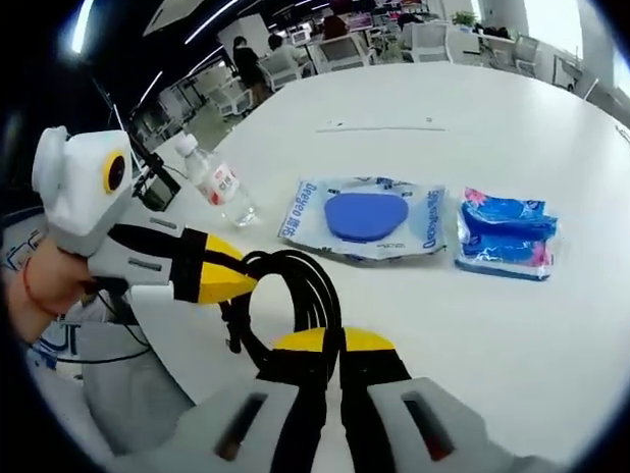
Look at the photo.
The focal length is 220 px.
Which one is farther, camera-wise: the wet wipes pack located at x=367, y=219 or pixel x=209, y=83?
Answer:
pixel x=209, y=83
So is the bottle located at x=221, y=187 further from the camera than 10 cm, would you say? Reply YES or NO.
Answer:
YES
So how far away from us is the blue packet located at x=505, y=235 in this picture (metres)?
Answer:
0.166 m
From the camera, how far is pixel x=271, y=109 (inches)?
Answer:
28.0 in
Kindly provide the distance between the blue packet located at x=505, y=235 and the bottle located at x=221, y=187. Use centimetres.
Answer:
37.2 cm
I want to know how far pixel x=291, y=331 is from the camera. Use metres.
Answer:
0.225 m
